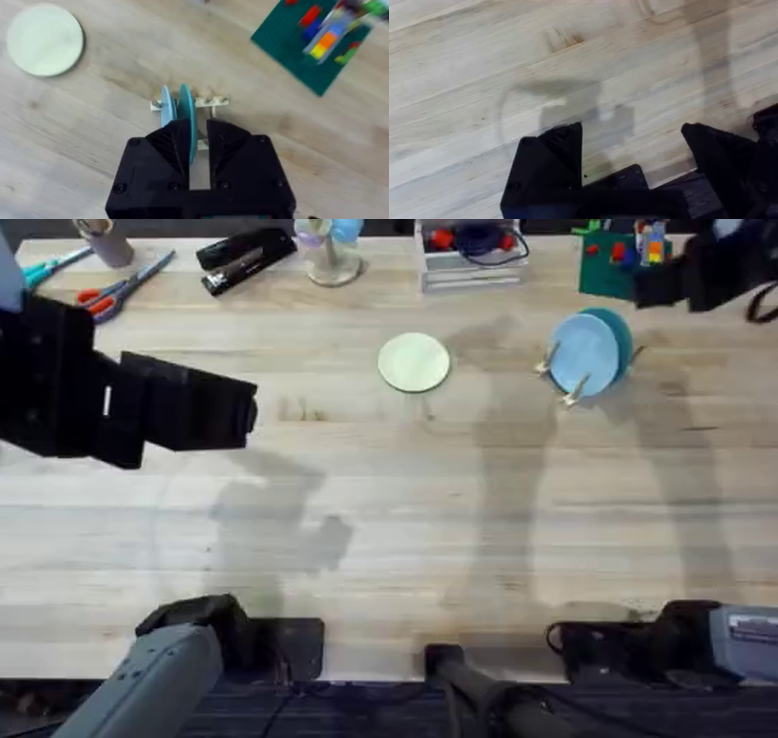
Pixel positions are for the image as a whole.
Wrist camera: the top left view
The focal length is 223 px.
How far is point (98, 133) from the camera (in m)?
0.36
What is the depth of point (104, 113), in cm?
36.0
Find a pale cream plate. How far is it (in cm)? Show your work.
Location: (44, 40)
Opposite edges: (6, 40), (85, 40)
Span in pixels = 85 − 6 = 79 px
Physical span ≈ 12.2 cm
Distance = focal length × physical span ÷ span in pixels = 223 × 12.2 ÷ 79 = 34.4 cm
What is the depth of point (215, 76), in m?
0.38
